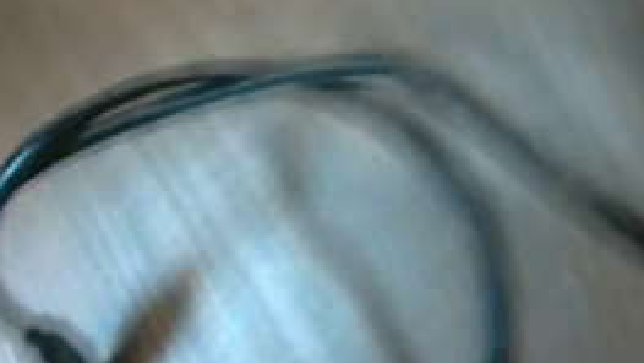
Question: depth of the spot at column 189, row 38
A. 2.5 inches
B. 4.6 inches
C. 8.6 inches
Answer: C

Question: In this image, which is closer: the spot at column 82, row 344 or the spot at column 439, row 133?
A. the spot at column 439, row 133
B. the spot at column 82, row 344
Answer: A

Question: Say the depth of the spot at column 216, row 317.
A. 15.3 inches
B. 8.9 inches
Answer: B

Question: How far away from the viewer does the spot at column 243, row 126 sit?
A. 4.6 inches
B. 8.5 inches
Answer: B

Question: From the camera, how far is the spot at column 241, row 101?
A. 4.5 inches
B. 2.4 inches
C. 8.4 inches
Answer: C

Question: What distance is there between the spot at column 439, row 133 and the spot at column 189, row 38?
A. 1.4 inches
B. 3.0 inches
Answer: B

